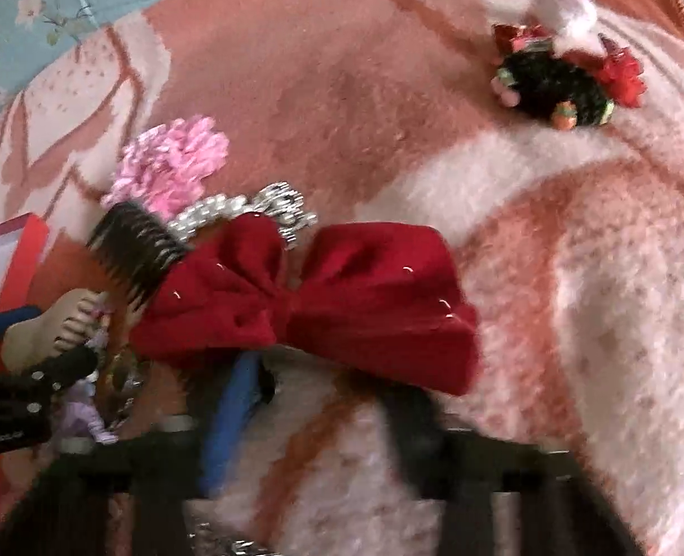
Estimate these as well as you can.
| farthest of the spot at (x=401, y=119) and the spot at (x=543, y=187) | the spot at (x=401, y=119) |
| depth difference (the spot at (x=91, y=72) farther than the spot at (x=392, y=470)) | 7 inches |
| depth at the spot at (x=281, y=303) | 4 inches |
